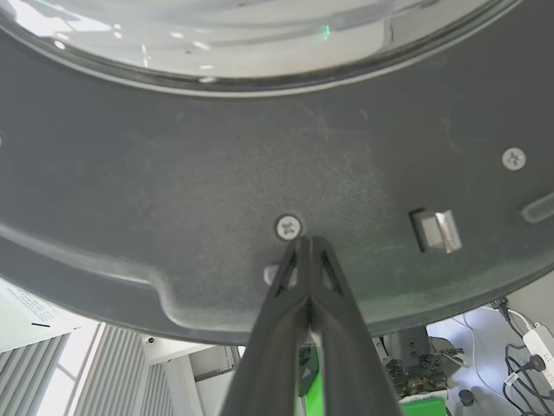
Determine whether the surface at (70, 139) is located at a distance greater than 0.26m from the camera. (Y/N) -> N.
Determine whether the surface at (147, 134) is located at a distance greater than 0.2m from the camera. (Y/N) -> N.
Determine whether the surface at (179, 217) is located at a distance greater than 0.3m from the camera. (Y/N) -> N.
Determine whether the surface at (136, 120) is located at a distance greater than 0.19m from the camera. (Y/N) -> N.
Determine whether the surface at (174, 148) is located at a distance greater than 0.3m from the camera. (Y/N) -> N.
